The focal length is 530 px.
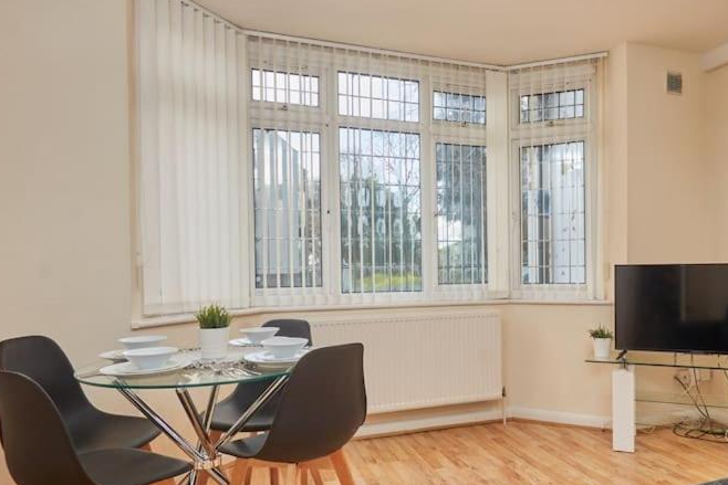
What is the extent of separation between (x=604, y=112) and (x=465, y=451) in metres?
2.74

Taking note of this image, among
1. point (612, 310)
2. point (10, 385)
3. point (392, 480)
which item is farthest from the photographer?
point (612, 310)

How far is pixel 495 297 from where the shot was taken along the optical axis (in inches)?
163

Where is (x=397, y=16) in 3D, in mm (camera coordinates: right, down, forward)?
(238, -1472, 3531)

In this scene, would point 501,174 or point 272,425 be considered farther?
point 501,174

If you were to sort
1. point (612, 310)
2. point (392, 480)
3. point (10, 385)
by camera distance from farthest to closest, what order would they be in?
point (612, 310) > point (392, 480) > point (10, 385)

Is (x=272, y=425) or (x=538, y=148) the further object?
(x=538, y=148)

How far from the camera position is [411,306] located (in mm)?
4003

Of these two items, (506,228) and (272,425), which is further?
(506,228)

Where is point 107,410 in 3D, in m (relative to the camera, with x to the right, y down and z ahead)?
(-1.29, 0.87, 2.87)

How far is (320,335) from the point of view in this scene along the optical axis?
3691 mm

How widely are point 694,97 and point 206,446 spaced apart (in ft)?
13.7

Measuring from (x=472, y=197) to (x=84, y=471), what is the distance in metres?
3.21

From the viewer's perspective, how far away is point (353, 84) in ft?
13.3

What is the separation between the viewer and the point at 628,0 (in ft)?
10.5

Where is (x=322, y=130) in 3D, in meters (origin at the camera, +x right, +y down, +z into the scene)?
(-0.28, -0.81, 3.98)

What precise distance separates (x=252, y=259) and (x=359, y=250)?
0.75 meters

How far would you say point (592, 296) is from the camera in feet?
12.8

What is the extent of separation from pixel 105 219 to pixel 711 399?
427cm

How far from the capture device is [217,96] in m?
3.62

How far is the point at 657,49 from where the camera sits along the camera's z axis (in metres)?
3.86

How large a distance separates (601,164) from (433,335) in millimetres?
1856

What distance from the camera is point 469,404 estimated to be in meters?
4.08
